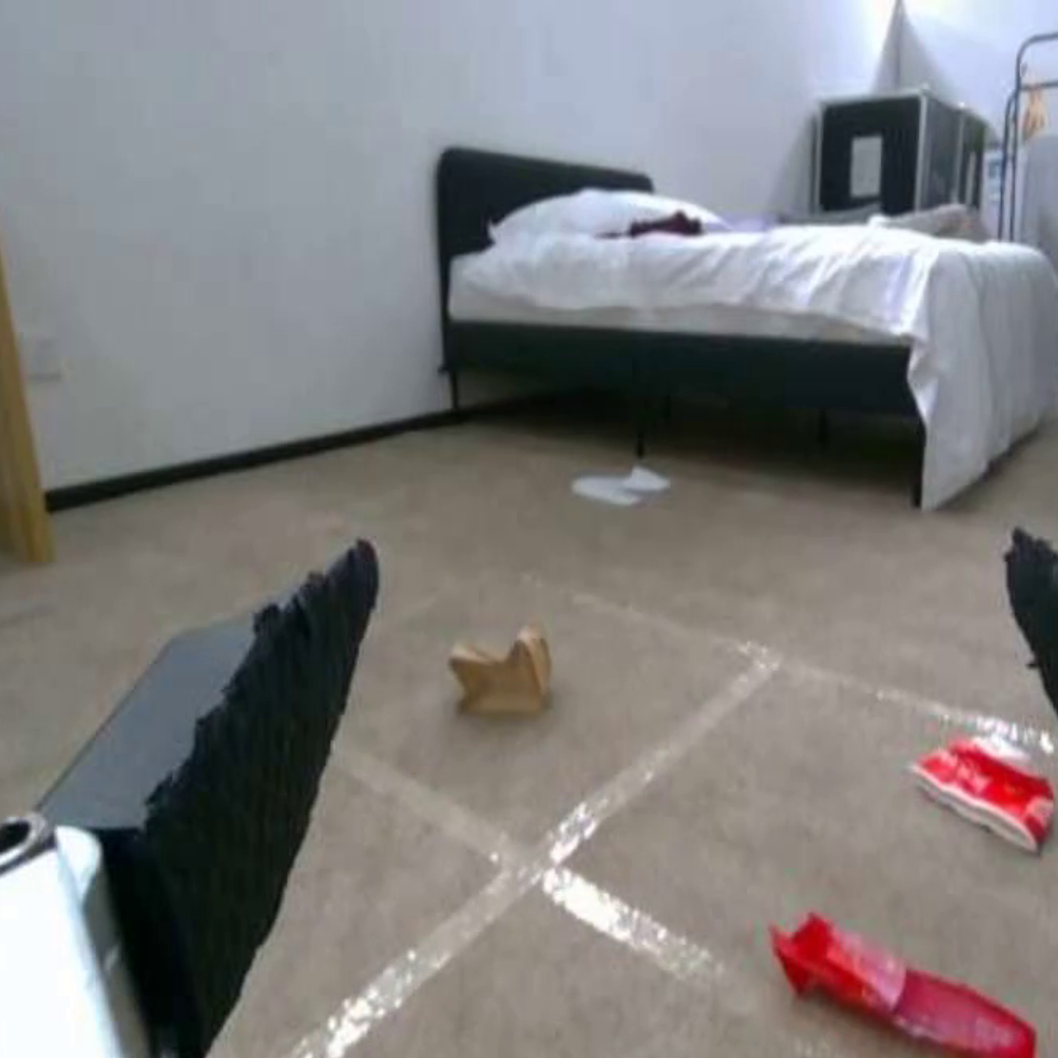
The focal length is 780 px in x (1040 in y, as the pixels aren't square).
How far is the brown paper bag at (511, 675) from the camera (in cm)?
115.7
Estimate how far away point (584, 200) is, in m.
3.151
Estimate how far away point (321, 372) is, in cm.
277.3
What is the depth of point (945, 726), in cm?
113.7
